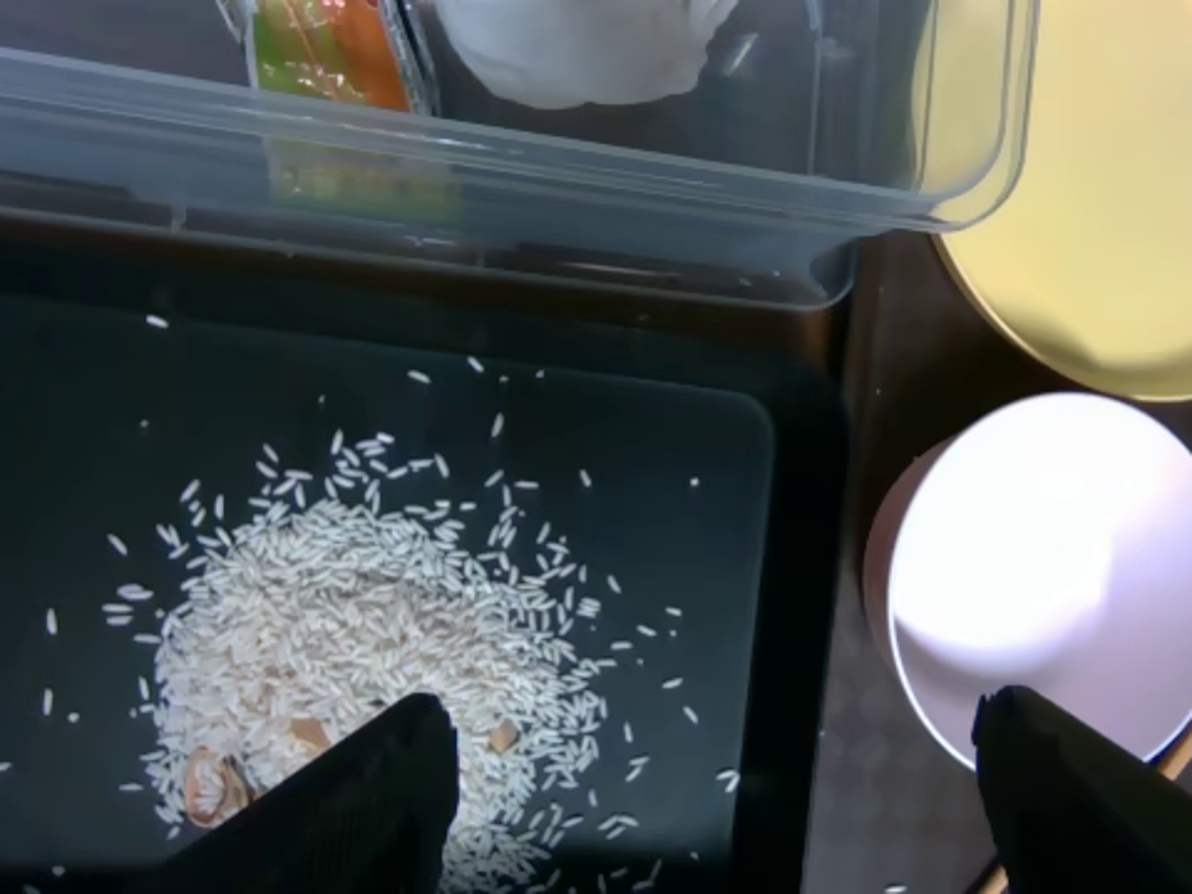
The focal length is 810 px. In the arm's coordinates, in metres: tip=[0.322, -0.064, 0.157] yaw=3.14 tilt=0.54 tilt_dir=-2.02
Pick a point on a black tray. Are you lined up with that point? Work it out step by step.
Black tray: at (43, 371)
Spot straight below the gripper: (576, 568)
Gap right in the picture ~ -0.146 m
Gap up in the picture ~ 0.057 m
Picture right, in the arm's axes = (cos(yaw), sin(yaw)) = (cos(3.14), sin(3.14)) = (-1.000, 0.002)
Picture up, in the arm's axes = (-sin(yaw), cos(yaw)) = (-0.002, -1.000)
Move = gap right * picture right + gap up * picture up = -0.146 * (-1.000, 0.002) + 0.057 * (-0.002, -1.000) = (0.146, -0.057) m
Target = tip + move = (0.322, -0.064) + (0.146, -0.057) = (0.468, -0.121) m
Distance to move = sqrt(0.146**2 + (-0.057)**2) = 0.157 m
Lined up (within 0.02 m)? 0.157 >= 0.02, so no
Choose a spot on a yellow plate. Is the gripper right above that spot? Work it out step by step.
Yellow plate: at (1153, 261)
Spot straight below the gripper: (576, 568)
Gap right in the picture ~ 0.212 m
Gap up in the picture ~ 0.109 m
Picture right, in the arm's axes = (cos(yaw), sin(yaw)) = (cos(3.14), sin(3.14)) = (-1.000, 0.002)
Picture up, in the arm's axes = (-sin(yaw), cos(yaw)) = (-0.002, -1.000)
Move = gap right * picture right + gap up * picture up = 0.212 * (-1.000, 0.002) + 0.109 * (-0.002, -1.000) = (-0.212, -0.109) m
Target = tip + move = (0.322, -0.064) + (-0.212, -0.109) = (0.110, -0.173) m
Distance to move = sqrt((-0.212)**2 + (-0.109)**2) = 0.238 m
Lined up (within 0.02 m)? 0.238 >= 0.02, so no
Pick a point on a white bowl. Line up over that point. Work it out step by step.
White bowl: at (1046, 559)
Spot straight below the gripper: (576, 568)
Gap right in the picture ~ 0.164 m
Gap up in the picture ~ -0.001 m
Picture right, in the arm's axes = (cos(yaw), sin(yaw)) = (cos(3.14), sin(3.14)) = (-1.000, 0.002)
Picture up, in the arm's axes = (-sin(yaw), cos(yaw)) = (-0.002, -1.000)
Move = gap right * picture right + gap up * picture up = 0.164 * (-1.000, 0.002) + (-0.001) * (-0.002, -1.000) = (-0.164, 0.001) m
Target = tip + move = (0.322, -0.064) + (-0.164, 0.001) = (0.158, -0.063) m
Distance to move = sqrt((-0.164)**2 + 0.001**2) = 0.164 m
Lined up to begin with (within 0.02 m)? 0.164 >= 0.02, so no
